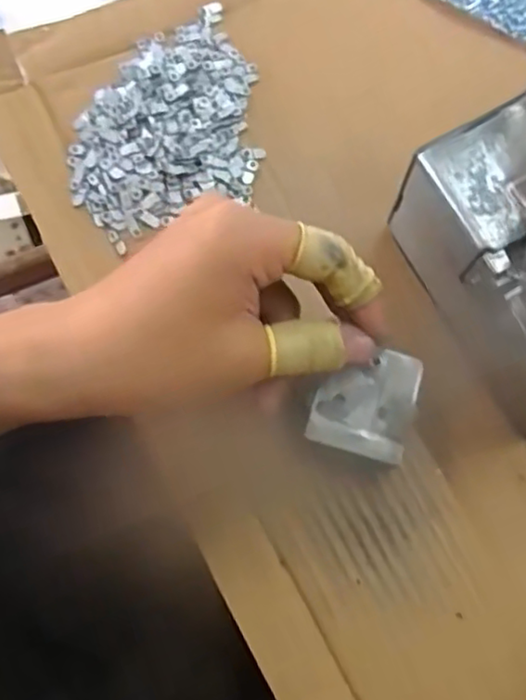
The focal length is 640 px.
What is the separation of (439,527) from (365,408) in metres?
0.065

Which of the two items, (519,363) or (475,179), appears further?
(519,363)

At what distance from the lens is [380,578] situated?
285 millimetres

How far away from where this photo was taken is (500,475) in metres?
0.289

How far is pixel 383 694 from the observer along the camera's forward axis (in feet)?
0.912

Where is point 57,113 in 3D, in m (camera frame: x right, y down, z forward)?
(-0.103, -0.122, 0.342)

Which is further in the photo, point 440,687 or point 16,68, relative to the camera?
point 16,68

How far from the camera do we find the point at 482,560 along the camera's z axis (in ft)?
0.929

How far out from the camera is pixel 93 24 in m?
0.340

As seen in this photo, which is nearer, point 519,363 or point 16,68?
point 519,363

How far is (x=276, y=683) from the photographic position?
28.0cm

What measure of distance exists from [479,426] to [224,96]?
0.685 ft

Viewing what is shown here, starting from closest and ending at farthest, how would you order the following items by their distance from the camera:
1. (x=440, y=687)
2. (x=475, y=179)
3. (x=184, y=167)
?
(x=475, y=179)
(x=440, y=687)
(x=184, y=167)

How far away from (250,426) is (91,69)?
203mm

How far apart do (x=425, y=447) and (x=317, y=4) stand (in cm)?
25.1

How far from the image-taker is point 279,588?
0.951 ft

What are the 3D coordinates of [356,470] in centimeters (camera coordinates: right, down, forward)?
(4.4, 5.4, 28.9)

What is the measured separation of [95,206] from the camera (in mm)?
319

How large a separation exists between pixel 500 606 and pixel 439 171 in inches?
7.60

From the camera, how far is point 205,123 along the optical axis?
323 millimetres

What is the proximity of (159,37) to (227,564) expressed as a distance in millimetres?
265

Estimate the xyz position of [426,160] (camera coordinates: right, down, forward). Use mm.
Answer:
(65, -74, 240)

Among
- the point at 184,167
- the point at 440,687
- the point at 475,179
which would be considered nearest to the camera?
the point at 475,179
